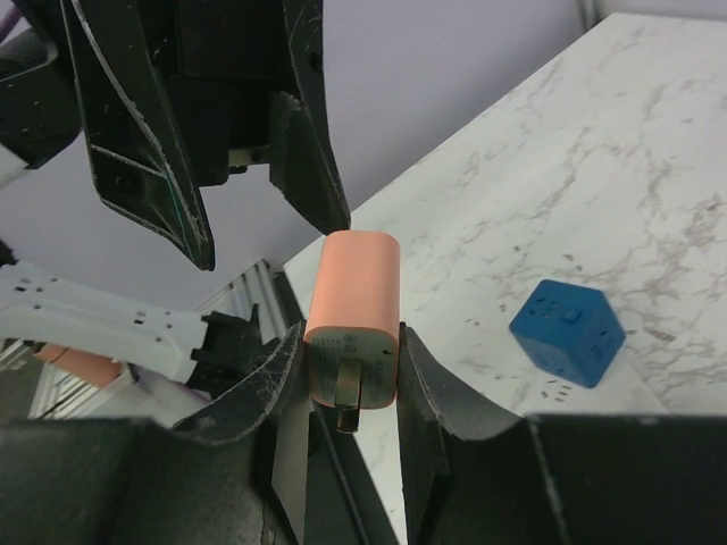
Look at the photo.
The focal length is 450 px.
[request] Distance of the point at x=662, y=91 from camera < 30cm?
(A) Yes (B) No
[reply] B
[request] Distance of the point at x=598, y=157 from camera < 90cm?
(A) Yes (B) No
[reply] A
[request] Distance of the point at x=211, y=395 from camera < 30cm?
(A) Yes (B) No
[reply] B
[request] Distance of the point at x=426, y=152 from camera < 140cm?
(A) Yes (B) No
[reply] A
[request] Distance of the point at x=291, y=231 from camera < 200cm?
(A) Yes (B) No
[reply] A
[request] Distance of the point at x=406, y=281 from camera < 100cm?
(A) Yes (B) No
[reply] A
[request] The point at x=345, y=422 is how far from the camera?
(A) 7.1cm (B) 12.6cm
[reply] B
